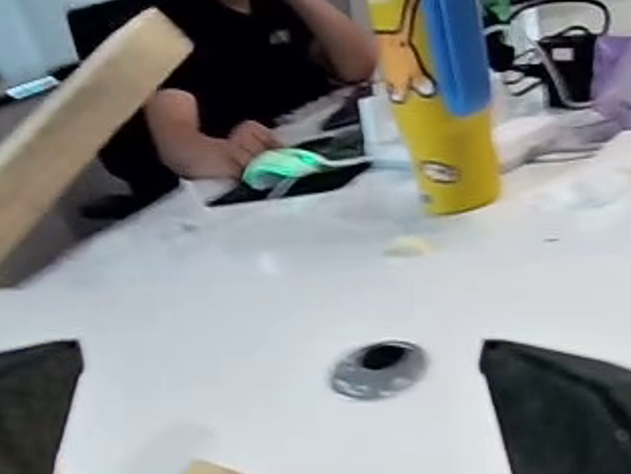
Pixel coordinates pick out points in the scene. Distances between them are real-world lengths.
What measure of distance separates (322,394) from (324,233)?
27.9 cm

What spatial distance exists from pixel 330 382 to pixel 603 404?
286 mm

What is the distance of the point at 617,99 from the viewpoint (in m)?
0.582

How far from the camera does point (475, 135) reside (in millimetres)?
530

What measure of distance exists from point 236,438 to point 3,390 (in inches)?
10.54

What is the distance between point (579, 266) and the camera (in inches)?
15.73

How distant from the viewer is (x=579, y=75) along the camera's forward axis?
71.7cm

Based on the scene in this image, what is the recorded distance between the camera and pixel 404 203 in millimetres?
616

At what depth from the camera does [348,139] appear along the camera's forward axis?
0.939 meters

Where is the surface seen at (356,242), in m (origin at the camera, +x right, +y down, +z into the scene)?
(0.037, 0.006, 0.560)

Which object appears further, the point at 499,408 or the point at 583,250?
the point at 583,250

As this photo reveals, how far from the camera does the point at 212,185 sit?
97.0cm

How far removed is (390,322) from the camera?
399mm

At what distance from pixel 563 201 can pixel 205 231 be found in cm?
40.2

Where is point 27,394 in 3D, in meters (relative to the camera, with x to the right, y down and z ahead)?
(-0.039, 0.021, 0.078)

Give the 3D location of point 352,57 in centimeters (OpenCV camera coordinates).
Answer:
(7.4, -37.2, 138.5)

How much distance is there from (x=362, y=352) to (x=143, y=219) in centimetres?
60.8

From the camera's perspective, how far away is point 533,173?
58.8 cm

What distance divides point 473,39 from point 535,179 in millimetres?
164
